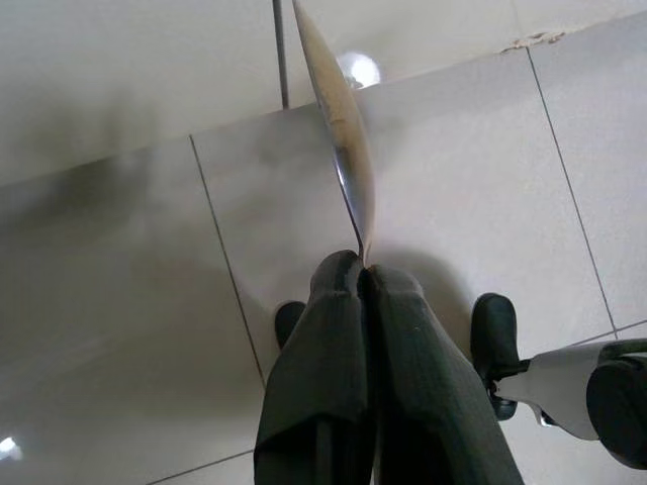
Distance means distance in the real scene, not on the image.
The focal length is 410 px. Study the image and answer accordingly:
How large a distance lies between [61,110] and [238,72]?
178 mm

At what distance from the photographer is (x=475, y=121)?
2.262 feet

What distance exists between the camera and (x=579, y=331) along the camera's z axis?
27.23 inches

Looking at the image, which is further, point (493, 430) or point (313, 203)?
point (313, 203)

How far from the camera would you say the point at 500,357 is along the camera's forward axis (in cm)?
63.8

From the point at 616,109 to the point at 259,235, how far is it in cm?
65.1

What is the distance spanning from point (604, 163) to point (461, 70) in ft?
0.971

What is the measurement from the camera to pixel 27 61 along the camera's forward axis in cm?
30.9

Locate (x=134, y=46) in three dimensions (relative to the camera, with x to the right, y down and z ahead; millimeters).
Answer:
(-156, -160, 332)

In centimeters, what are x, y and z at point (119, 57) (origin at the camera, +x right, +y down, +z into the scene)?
(-17.2, -15.4, 33.8)

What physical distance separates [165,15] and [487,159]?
55.2 centimetres

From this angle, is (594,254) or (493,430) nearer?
(493,430)

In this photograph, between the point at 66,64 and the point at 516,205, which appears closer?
the point at 66,64

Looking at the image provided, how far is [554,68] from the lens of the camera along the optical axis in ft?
2.294

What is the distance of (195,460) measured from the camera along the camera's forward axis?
650 mm

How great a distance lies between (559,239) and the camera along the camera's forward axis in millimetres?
694

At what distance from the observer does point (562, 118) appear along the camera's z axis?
699 millimetres
